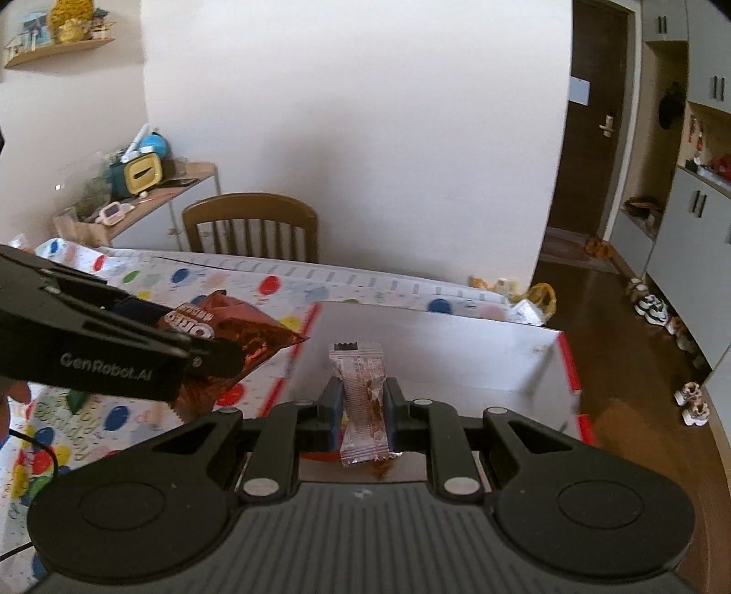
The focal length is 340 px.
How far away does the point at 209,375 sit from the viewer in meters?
0.160

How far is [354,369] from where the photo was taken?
5.90 inches

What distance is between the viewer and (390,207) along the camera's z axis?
118.9cm

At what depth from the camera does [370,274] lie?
0.610 m

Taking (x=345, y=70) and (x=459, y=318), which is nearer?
(x=459, y=318)

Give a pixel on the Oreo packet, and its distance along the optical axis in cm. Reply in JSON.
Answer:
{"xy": [233, 338], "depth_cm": 17.6}

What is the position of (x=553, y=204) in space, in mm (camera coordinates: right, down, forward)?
(1579, -832, 2411)

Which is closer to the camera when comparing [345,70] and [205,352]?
[205,352]

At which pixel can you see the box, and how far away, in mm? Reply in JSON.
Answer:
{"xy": [434, 347], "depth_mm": 377}

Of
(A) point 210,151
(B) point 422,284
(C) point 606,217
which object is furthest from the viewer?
(C) point 606,217

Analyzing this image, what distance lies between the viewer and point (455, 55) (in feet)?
2.712

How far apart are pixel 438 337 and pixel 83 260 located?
84.9 cm

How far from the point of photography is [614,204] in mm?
2116

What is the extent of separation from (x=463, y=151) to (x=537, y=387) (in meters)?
0.896

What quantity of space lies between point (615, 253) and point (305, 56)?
2.611m

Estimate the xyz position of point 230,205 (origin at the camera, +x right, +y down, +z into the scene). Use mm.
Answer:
(-376, -288, 905)

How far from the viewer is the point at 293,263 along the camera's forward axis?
640 mm

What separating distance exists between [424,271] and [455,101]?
0.656 m

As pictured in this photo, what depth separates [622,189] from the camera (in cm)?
201.8
